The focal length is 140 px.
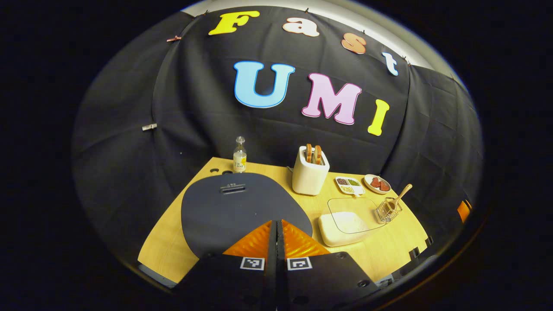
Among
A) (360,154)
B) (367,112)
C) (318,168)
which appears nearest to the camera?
(318,168)

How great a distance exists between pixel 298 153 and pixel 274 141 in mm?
214

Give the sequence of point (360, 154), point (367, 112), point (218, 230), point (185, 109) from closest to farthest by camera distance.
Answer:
point (218, 230), point (185, 109), point (367, 112), point (360, 154)

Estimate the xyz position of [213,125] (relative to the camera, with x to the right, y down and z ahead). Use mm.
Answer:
(-342, -204, 670)

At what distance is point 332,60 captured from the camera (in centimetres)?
55.3

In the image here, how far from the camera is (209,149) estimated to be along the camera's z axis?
2.457 ft

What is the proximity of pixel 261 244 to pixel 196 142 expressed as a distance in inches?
30.68

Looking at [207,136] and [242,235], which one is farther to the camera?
[207,136]

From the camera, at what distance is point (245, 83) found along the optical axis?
24.31 inches

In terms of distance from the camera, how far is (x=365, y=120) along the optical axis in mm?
727

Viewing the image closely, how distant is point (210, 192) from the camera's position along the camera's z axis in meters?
0.241

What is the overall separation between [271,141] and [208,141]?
1.217 feet

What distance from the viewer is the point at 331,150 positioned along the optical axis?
812 millimetres

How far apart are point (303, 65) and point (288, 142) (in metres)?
0.520

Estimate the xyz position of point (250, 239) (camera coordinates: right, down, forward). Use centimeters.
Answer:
(-2.4, 8.7, 10.8)

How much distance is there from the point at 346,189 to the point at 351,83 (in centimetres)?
69.5

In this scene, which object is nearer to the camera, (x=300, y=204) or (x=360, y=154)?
(x=300, y=204)

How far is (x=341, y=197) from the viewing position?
0.579m

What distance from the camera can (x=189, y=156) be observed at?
72.7 centimetres

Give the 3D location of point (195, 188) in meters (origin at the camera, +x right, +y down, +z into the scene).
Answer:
(-0.164, 0.070, 0.241)

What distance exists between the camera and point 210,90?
0.599 m

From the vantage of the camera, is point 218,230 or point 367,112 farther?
point 367,112

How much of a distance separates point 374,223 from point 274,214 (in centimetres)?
44.8
